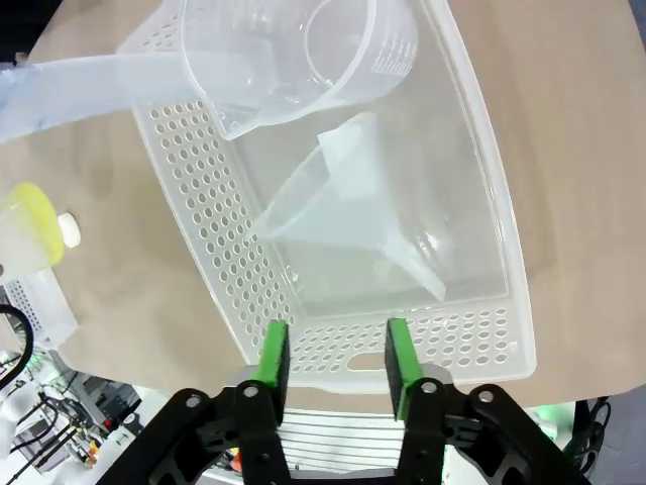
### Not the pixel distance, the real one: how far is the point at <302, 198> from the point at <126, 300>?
0.343 m

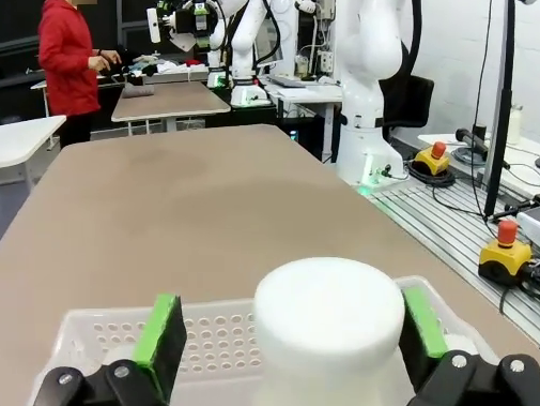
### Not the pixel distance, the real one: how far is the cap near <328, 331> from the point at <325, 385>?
0.017 m

